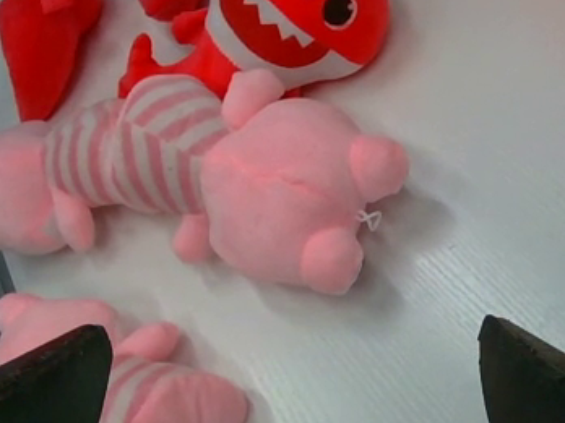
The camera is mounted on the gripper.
Would the NumPy slice img[:, :img.shape[1] // 2] include the pink striped toy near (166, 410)?
yes
Would you disagree or agree with calling it a mistake to say the pink striped toy is right of the gripper from the camera's view?
agree
